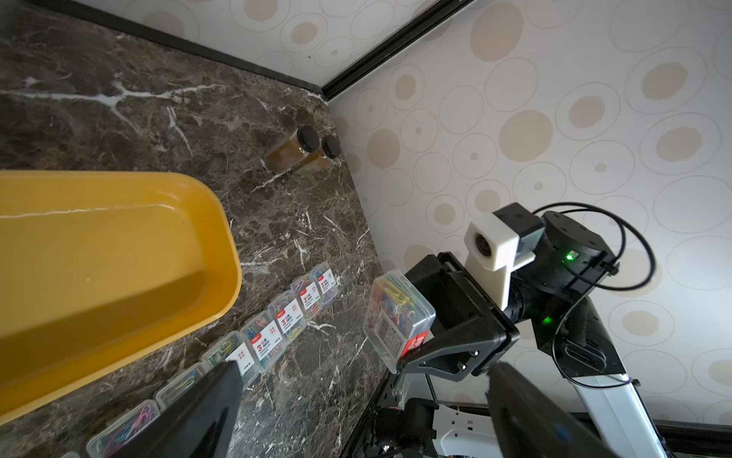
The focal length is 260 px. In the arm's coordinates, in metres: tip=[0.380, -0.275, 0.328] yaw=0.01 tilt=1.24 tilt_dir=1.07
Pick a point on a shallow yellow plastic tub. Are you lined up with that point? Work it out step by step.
Shallow yellow plastic tub: pixel (120, 269)
Going straight down, the gripper lands at: (107, 378)
Gap right in the picture ≈ -0.027 m (measured in the arm's xy plane; from this camera angle, the point appears right of the landing spot)
Gap up in the picture ≈ 0.098 m
Picture right, in the arm's axes = (cos(yaw), sin(yaw)) = (cos(0.01), sin(0.01)) = (1.000, 0.010)
Picture up, in the arm's axes = (-sin(yaw), cos(yaw)) = (-0.010, 1.000)
Move = gap right × picture right + gap up × picture up = -0.027 × (1.000, 0.010) + 0.098 × (-0.010, 1.000) = (-0.028, 0.098) m
New position = tip + move = (0.380, -0.275) + (-0.028, 0.098) = (0.352, -0.177) m
Length of the move = √((-0.028)² + 0.098²) = 0.102 m
Lined up (within 0.02 m)? 0.102 ≥ 0.02, so no
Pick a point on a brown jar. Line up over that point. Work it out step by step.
Brown jar: pixel (301, 142)
Going straight down, the gripper lands at: (107, 378)
Gap right in the picture ≈ 0.111 m
Gap up in the picture ≈ 0.334 m
Picture right, in the arm's axes = (cos(yaw), sin(yaw)) = (cos(0.01), sin(0.01)) = (1.000, 0.010)
Picture up, in the arm's axes = (-sin(yaw), cos(yaw)) = (-0.010, 1.000)
Move = gap right × picture right + gap up × picture up = 0.111 × (1.000, 0.010) + 0.334 × (-0.010, 1.000) = (0.108, 0.335) m
New position = tip + move = (0.380, -0.275) + (0.108, 0.335) = (0.488, 0.060) m
Length of the move = √(0.108² + 0.335²) = 0.352 m
Lined up to begin with (within 0.02 m)? 0.352 ≥ 0.02, so no
